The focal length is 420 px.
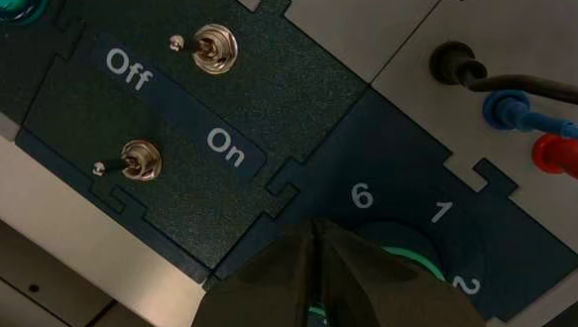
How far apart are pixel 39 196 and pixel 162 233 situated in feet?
0.520

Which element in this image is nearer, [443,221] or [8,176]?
[443,221]

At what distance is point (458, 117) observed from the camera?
13.7 centimetres

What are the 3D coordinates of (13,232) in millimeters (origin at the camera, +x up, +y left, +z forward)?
(-75, 297, 452)

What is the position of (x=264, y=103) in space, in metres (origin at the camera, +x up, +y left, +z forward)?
(0.021, 0.009, 0.147)

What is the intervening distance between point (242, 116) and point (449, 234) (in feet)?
0.279

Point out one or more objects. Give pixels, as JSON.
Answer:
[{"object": "knob", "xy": [424, 265]}]

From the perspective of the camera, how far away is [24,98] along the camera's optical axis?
16.4 centimetres

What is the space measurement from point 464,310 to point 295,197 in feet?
0.315

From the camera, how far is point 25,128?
0.169m

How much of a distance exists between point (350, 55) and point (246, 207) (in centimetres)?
6.8

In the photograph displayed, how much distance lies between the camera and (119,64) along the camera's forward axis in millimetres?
152

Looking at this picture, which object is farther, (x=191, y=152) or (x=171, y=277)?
(x=171, y=277)

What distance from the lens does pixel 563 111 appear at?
0.131 metres

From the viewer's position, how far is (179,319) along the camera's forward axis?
29.4cm

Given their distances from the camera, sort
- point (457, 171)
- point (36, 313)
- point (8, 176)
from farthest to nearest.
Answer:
point (36, 313), point (8, 176), point (457, 171)

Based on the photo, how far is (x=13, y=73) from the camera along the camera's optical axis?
162 mm

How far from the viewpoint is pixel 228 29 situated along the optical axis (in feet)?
0.463
